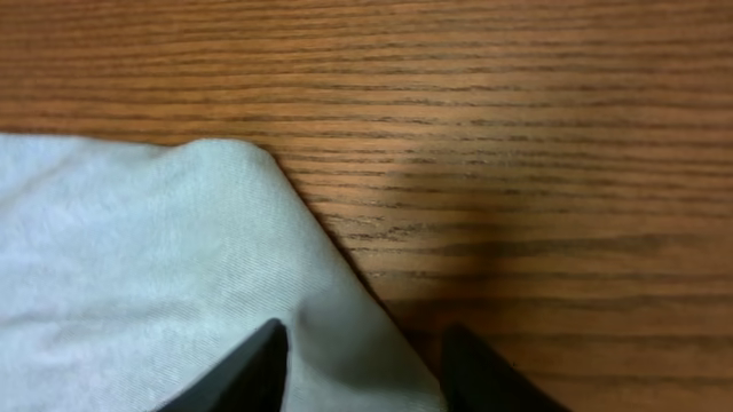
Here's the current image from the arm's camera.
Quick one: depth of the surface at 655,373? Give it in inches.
Close to 3.9 in.
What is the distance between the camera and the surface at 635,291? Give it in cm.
Around 10.1 cm.
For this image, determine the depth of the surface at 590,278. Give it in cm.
Approximately 10.3 cm.
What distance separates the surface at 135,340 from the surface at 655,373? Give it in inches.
They're about 6.4 in apart.
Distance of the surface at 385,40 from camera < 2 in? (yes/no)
no
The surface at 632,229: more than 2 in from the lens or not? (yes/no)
yes
